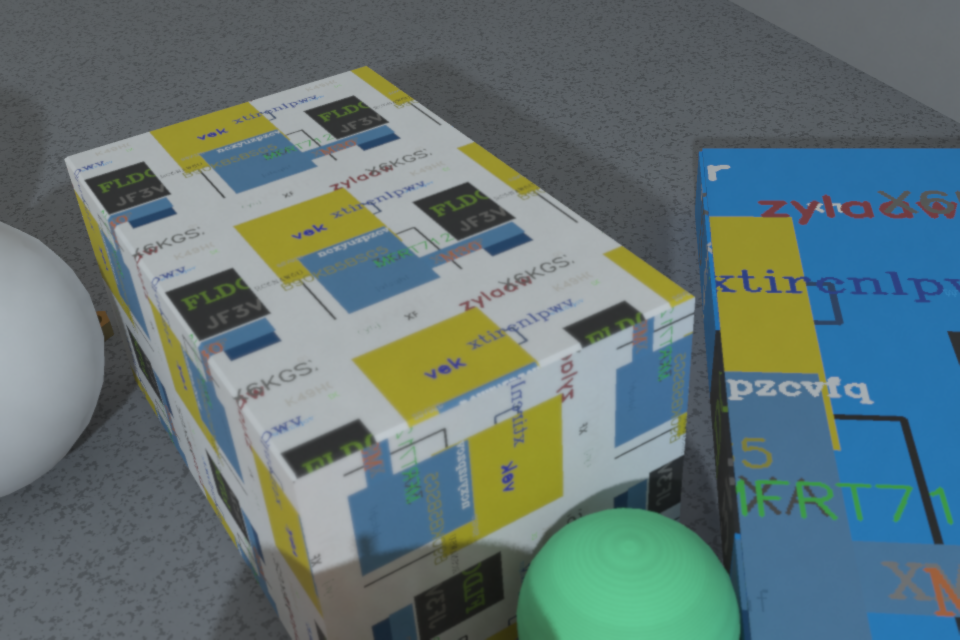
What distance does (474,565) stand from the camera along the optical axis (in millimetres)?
203

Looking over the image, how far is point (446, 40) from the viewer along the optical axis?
0.47 metres

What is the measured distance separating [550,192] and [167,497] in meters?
0.16

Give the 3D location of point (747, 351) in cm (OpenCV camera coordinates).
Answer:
(6.2, 0.7, 25.6)

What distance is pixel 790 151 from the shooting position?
1.080 ft

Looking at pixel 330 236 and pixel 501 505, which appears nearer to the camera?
pixel 501 505

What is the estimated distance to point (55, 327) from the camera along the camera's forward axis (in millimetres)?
239

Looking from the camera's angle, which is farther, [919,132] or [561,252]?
[919,132]

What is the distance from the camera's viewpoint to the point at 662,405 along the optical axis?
8.27 inches

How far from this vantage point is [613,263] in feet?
0.68

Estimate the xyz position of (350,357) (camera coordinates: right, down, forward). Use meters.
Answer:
(-0.022, 0.006, 0.190)

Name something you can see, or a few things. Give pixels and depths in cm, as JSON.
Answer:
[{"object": "box", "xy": [384, 353], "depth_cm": 19.0}]

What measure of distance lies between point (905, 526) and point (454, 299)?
0.10 m

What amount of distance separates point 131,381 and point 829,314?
0.591ft

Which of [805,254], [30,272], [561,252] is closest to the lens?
[561,252]

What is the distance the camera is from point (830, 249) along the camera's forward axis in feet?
0.94

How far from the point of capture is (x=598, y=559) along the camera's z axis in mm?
188

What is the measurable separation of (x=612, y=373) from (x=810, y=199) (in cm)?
13.6
